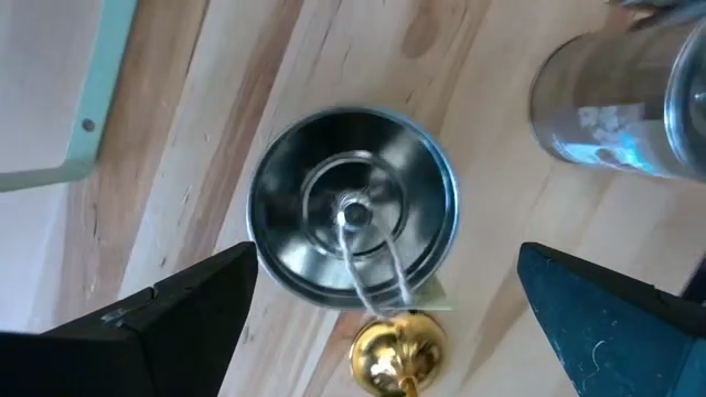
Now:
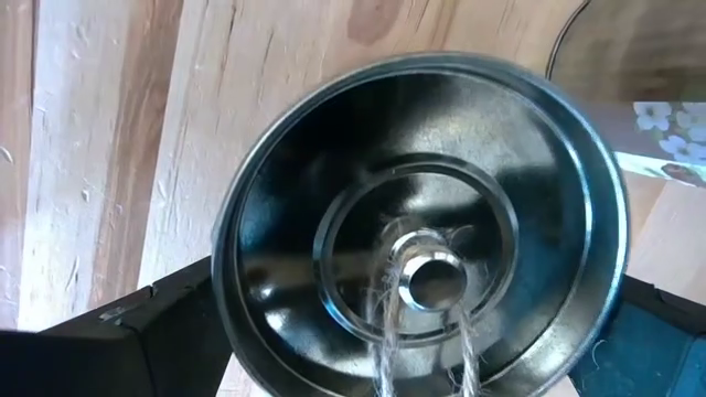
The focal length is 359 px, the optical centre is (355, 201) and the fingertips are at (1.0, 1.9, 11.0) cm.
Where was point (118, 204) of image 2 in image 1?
[228, 146]
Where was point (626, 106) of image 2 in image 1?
[574, 111]
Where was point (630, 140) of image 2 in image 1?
[576, 134]
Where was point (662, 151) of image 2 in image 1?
[594, 140]
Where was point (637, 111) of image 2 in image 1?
[579, 114]
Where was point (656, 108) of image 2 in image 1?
[590, 112]
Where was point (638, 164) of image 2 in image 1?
[583, 152]
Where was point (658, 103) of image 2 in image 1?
[592, 107]
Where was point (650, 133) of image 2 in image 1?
[587, 128]
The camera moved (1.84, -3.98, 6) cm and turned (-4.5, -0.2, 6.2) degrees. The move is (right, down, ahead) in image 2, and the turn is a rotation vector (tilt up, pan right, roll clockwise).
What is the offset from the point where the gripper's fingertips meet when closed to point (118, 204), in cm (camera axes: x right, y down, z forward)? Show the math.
In image 1: (228, 146)
Lens distortion: small
Corrected for the turn = (228, 146) rotated by (4.5, 0.2, -6.2) degrees = (221, 131)
Parallax in x = 221 - 118 = 103 px
Pixels from centre = 221 - 355 = -134 px
Depth = (focal length * move right - pixels from centre * move ahead) / parallax = (359 * 1.84 - (-134) * 6) / 103 = (660.56 - (-804)) / 103 = 1464.56 / 103 = 14.2 cm
Right of the camera = (x - centre x) * depth / focal length = (118 - 355) * 14.2 / 359 = -9.4 cm
Down from the camera = (y - centre y) * depth / focal length = (204 - 201) * 14.2 / 359 = 0.1 cm
Offset = (right, down, depth) - fingertips = (-9.4, 0.1, 14.2) - (1.0, 1.9, 11.0) = (-10.4, -1.8, 3.2) cm
Between the fingers? no
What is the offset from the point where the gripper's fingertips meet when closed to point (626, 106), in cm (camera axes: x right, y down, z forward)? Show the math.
In image 1: (574, 111)
Lens distortion: small
Corrected for the turn = (574, 111) rotated by (4.5, 0.2, -6.2) degrees = (569, 56)
Parallax in x = 569 - 626 = -57 px
Pixels from centre = 569 - 355 = 214 px
Depth = (focal length * move right - pixels from centre * move ahead) / parallax = (359 * 1.84 - 214 * 6) / (-57) = (660.56 - 1284) / (-57) = -623.44 / (-57) = 10.9 cm
Right of the camera: about 8.4 cm
Down from the camera: about -2.9 cm
Offset = (right, down, depth) - fingertips = (8.4, -2.9, 10.9) - (1.0, 1.9, 11.0) = (7.4, -4.8, -0.1) cm
Between the fingers? no
